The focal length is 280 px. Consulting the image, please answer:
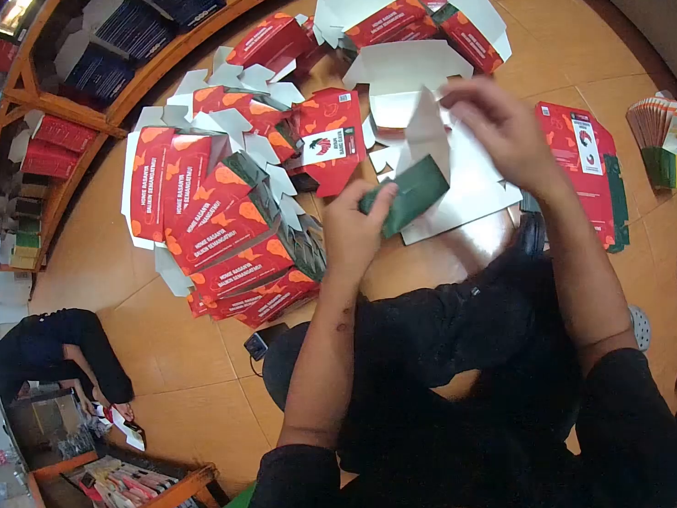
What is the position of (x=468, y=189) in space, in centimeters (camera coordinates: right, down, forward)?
(26.4, -13.4, 52.6)

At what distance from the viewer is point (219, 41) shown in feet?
2.78

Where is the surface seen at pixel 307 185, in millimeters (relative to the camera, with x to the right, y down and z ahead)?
(-67, -150, 601)

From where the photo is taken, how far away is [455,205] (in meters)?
0.54

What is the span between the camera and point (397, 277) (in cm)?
58.5

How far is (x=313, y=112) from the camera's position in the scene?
55.7 cm

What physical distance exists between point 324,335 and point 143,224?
31.1cm

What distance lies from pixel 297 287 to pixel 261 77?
42.6 centimetres

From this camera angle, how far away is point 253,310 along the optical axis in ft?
1.58

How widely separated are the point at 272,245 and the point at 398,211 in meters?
0.18

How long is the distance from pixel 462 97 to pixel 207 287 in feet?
1.41

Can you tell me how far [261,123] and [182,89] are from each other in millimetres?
260

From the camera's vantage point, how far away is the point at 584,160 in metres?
0.45

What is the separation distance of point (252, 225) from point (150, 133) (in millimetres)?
212

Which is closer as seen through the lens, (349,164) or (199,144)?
(199,144)

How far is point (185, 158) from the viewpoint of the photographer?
1.089ft

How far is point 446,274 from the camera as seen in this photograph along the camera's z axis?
562 mm

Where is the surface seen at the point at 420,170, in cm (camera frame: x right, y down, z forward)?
(9.9, -10.2, 32.3)

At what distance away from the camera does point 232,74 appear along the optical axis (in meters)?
0.47
